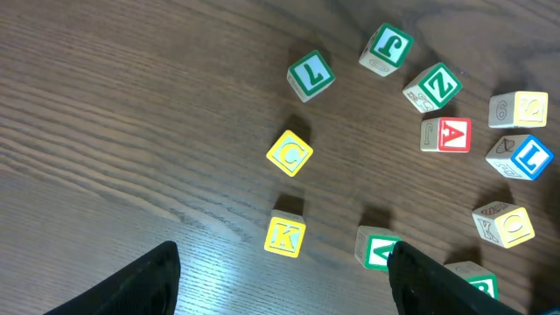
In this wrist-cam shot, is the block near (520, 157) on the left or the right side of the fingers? Right.
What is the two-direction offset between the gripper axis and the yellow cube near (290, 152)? Right by 0.01 metres / down by 0.03 metres.
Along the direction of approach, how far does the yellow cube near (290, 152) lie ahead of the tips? 0.15 metres.
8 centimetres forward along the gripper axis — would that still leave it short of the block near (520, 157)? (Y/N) Y.
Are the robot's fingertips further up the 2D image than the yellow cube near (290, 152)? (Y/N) N.
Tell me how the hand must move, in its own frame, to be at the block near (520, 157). Right by 0.21 metres / down by 0.04 metres / forward by 0.15 metres.
